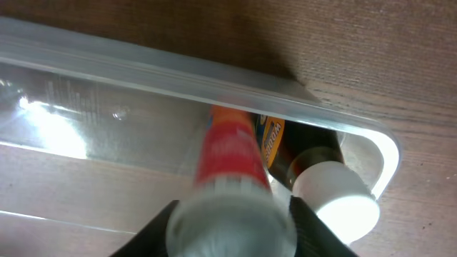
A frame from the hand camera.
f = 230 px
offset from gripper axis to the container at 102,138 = left: 11 centimeters, down: 3 centimeters
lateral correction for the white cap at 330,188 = right
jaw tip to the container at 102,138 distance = 16 centimeters
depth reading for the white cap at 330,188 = 9 centimeters
